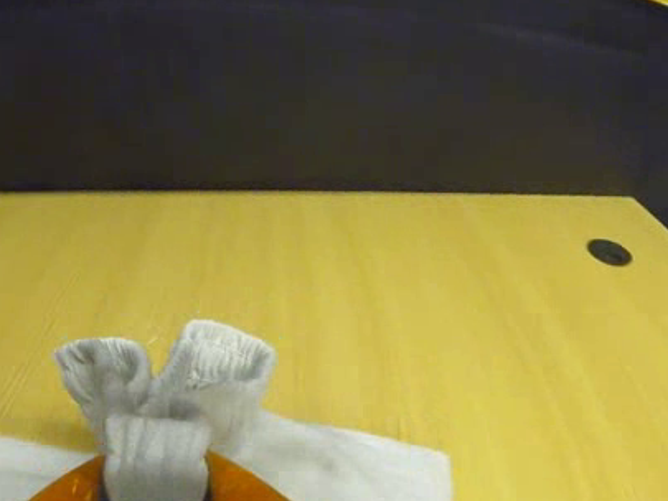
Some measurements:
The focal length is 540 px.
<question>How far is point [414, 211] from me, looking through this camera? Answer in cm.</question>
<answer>62.0 cm</answer>
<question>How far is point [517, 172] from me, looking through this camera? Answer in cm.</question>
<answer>66.9 cm</answer>
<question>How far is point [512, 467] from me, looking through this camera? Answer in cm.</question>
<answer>32.7 cm</answer>
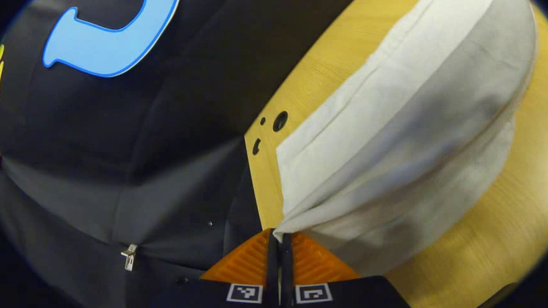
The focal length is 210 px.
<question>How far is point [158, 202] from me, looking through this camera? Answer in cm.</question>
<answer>55.7 cm</answer>
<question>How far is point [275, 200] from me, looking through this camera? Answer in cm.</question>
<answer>40.8 cm</answer>
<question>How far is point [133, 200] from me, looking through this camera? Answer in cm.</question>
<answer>51.7 cm</answer>
